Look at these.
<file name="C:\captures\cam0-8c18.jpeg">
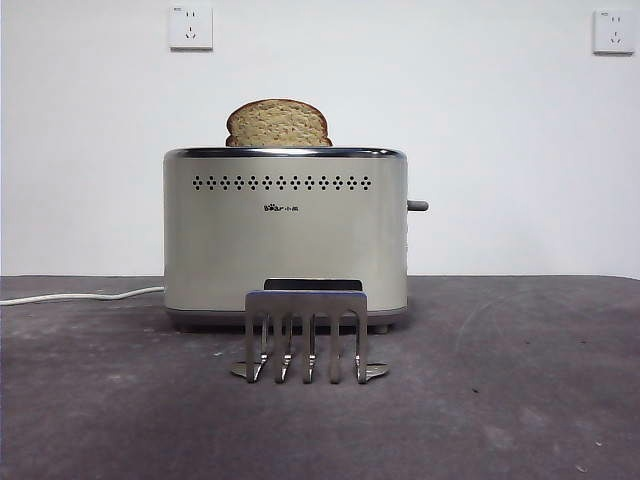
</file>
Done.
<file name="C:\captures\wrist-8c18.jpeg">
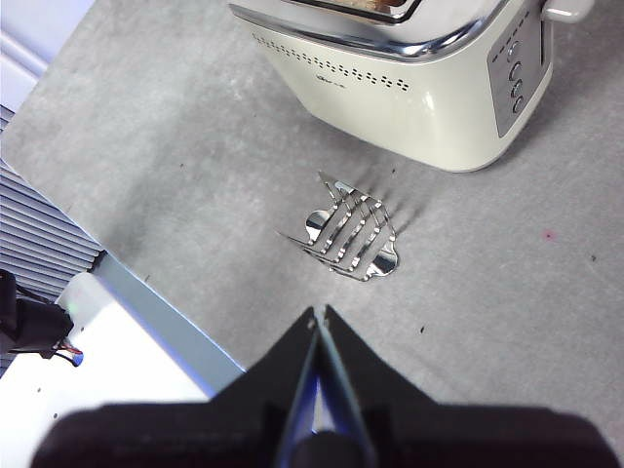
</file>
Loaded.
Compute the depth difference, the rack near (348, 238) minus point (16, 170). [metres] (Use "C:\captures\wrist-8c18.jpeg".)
-0.316 m.

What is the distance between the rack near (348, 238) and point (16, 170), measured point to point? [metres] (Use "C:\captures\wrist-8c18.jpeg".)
0.649 m.

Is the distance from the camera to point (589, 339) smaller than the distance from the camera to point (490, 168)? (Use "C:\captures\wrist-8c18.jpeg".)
Yes.

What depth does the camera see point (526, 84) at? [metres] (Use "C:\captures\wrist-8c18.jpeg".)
0.346 m.

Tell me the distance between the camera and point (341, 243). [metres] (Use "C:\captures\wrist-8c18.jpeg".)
0.450 m.

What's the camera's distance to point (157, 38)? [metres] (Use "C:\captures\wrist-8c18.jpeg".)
0.719 m.

